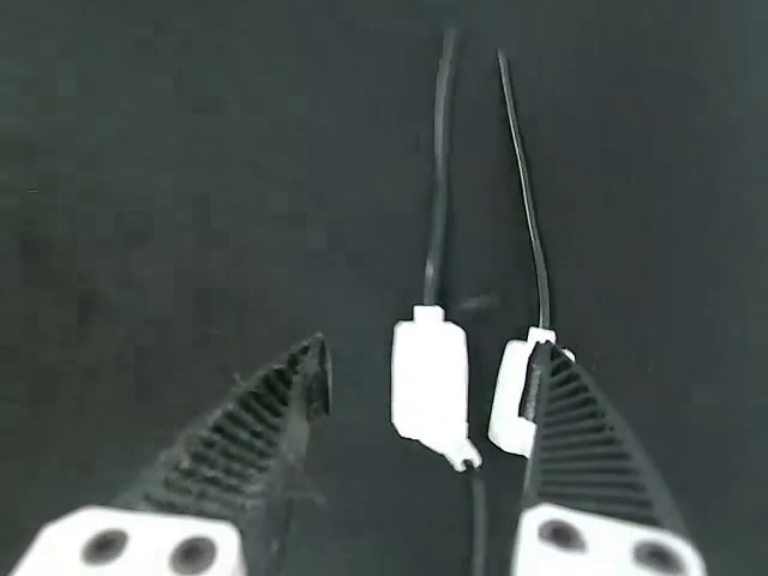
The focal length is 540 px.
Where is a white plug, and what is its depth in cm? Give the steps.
Position in the image: (430, 365)
Edge pixels: (419, 307), (437, 451)
Size in the image = √((437 − 419)² + (451 − 307)²) = 145 px
Physical size ≈ 6.6 cm
Depth = focal length × physical size / size in the image = 540 × 6.6 / 145 = 24.6 cm
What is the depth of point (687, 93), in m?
0.273
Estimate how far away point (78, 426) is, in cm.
23.4
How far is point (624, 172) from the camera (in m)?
0.269
